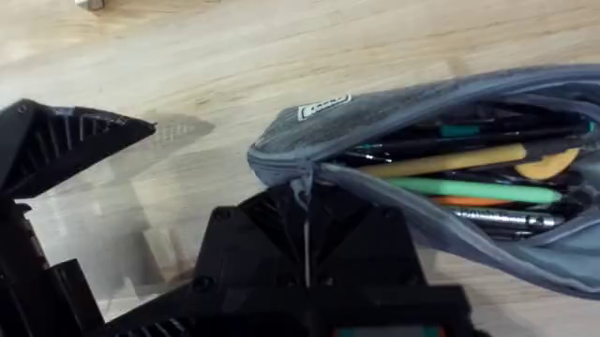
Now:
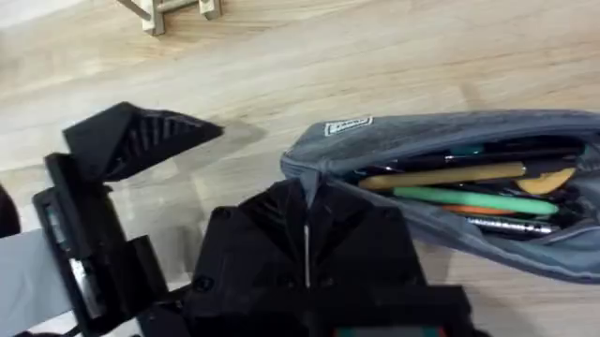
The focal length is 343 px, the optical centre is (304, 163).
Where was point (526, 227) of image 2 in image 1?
[527, 221]
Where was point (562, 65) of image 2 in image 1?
[559, 33]
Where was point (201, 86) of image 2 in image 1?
[150, 69]
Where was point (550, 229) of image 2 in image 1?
[554, 222]
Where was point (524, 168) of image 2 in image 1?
[524, 151]
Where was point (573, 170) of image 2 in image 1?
[577, 151]
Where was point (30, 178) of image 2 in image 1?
out of view
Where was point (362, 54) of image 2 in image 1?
[335, 27]
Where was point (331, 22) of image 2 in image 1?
out of view
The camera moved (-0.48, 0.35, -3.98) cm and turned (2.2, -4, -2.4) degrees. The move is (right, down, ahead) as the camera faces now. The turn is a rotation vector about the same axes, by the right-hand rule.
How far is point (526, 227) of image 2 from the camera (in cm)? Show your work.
Same point in image 1: (527, 221)
Lens distortion: small
Without the rotation = (527, 221) rotated by (-2.2, 4, 2.4) degrees = (562, 248)
Parallax in x = 562 − 526 = 36 px
Pixels from centre = 562 − 304 = 258 px
Depth = (focal length × move right − pixels from centre × move ahead) ÷ parallax = (343 × (-0.48) − 258 × (-3.98)) ÷ 36 = (-164.64 − (-1026.84)) ÷ 36 = 862.2 ÷ 36 = 24.0 cm
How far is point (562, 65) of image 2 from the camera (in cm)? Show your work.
Same point in image 1: (559, 33)
Lens distortion: small
Without the rotation = (559, 33) rotated by (-2.2, 4, 2.4) degrees = (600, 53)
Parallax in x = 600 − 562 = 38 px
Pixels from centre = 600 − 304 = 296 px
Depth = (focal length × move right − pixels from centre × move ahead) ÷ parallax = (343 × (-0.48) − 296 × (-3.98)) ÷ 38 = (-164.64 − (-1178.08)) ÷ 38 = 1013.44 ÷ 38 = 26.7 cm
